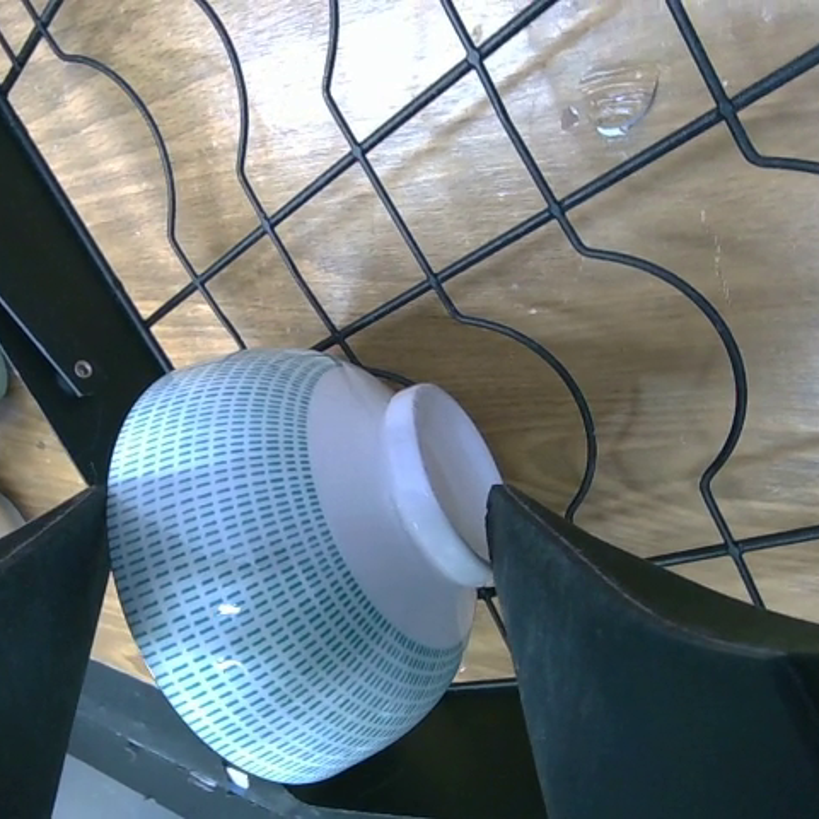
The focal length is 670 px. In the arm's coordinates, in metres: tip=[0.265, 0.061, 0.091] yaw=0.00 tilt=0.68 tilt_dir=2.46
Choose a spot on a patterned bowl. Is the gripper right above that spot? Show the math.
Patterned bowl: pixel (297, 511)
Going straight down, the gripper lands at: (299, 501)
Gap right in the picture: about 0.009 m
Gap up in the picture: about 0.009 m
Picture right, in the arm's axes = (cos(yaw), sin(yaw)) = (cos(0.00), sin(0.00)) = (1.000, 0.000)
Picture up, in the arm's axes = (-sin(yaw), cos(yaw)) = (0.000, 1.000)
Move = gap right * picture right + gap up * picture up = 0.009 * (1.000, 0.000) + 0.009 * (0.000, 1.000) = (0.009, 0.009) m
Goal = tip + move = (0.265, 0.061) + (0.009, 0.009) = (0.274, 0.070) m
Length of the move = sqrt(0.009^2 + 0.009^2) = 0.013 m
Lined up (within 0.02 m)? 0.013 < 0.02, so yes
